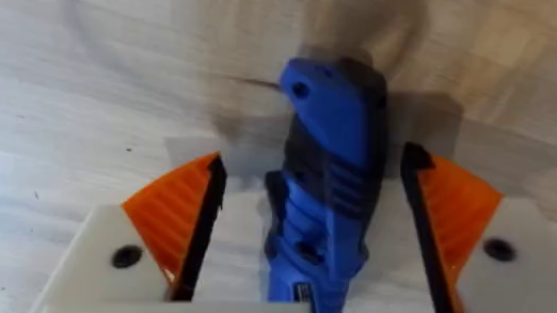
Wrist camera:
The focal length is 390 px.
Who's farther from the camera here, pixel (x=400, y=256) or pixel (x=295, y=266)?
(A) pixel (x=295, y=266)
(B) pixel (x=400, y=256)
B
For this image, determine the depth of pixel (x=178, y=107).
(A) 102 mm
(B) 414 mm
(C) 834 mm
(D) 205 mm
D
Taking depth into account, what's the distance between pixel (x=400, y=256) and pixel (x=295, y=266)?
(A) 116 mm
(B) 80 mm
B
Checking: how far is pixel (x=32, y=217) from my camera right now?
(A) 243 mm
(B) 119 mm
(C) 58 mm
A
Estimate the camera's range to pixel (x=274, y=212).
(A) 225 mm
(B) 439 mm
A
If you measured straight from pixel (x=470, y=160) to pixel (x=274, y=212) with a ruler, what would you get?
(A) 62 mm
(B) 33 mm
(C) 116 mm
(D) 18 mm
C
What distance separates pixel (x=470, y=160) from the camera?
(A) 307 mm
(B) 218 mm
B
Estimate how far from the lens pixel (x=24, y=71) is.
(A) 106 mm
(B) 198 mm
B
